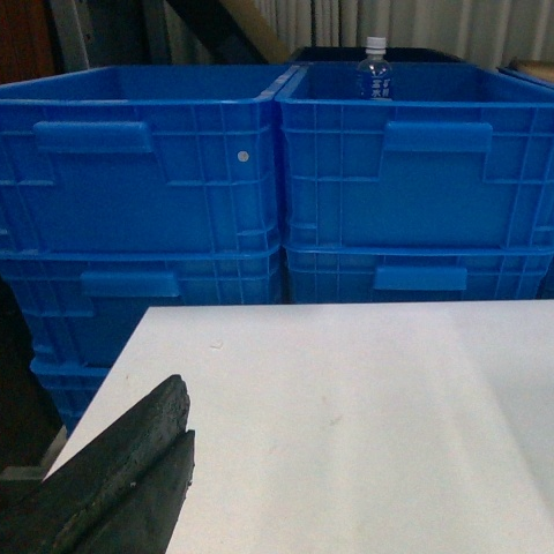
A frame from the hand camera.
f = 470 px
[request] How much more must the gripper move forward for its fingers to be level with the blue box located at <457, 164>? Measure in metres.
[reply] ~0.40 m
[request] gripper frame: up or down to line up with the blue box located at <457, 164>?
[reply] Down
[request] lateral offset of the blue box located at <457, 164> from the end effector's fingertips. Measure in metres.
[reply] Right by 0.11 m
